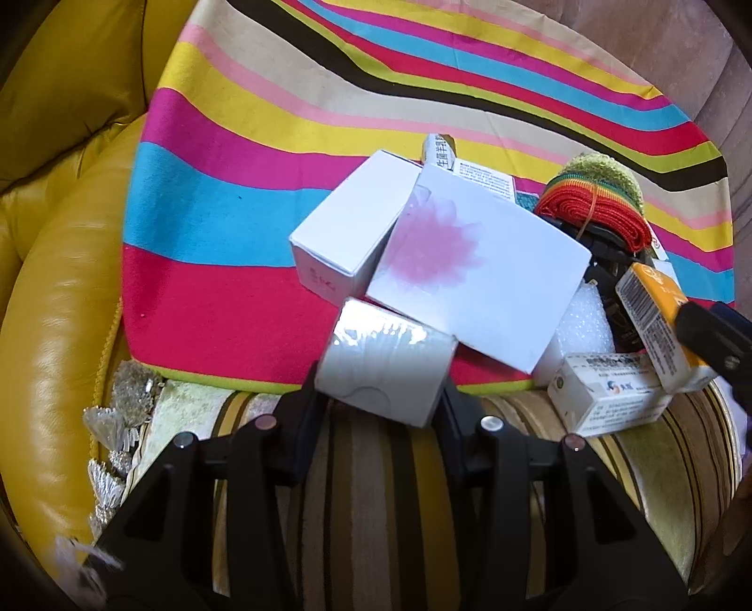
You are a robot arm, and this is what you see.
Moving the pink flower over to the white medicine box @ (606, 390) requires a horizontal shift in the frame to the right.
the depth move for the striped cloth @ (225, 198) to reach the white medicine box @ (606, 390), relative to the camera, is closer
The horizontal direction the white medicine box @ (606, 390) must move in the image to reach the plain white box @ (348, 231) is left.
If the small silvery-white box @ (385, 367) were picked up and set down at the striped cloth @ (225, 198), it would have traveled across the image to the left.
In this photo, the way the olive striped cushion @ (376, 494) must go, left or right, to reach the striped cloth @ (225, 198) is left.
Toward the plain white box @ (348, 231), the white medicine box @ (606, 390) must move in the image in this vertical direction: up.
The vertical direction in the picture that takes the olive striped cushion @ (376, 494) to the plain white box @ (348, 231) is up.
